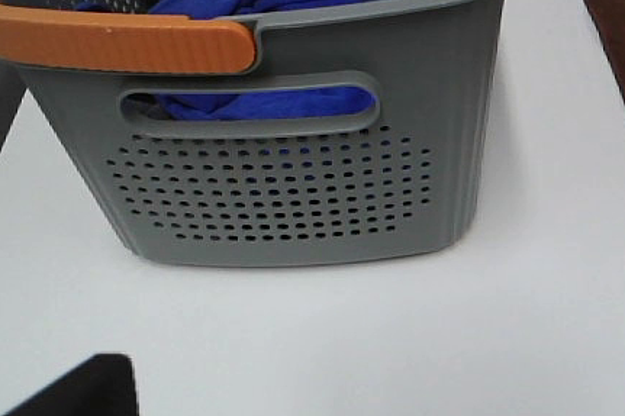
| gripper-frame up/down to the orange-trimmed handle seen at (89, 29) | Up by 3.8 centimeters |
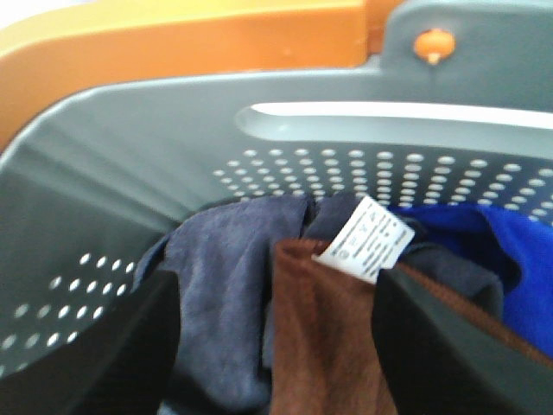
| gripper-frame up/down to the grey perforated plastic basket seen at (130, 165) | Up by 2.3 centimeters |
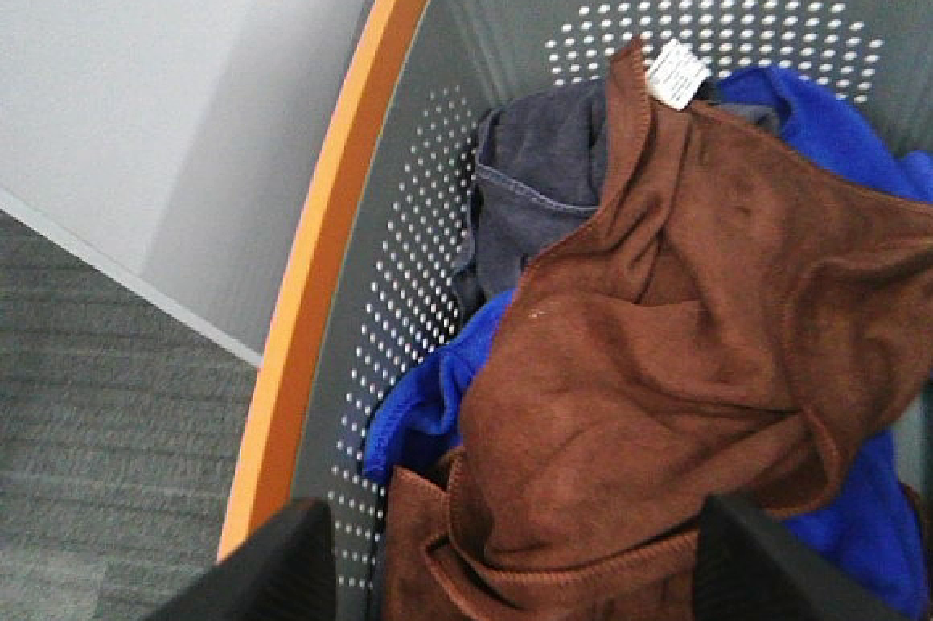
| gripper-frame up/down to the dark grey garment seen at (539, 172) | Up by 1.1 centimeters |
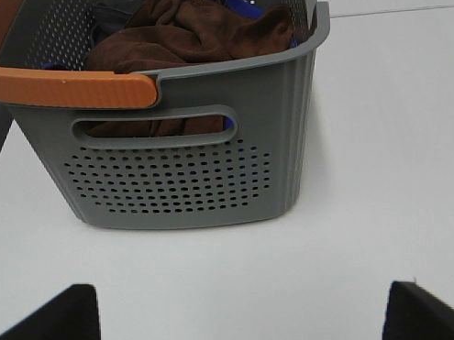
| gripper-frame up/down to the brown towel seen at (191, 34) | Up by 6.2 centimeters |
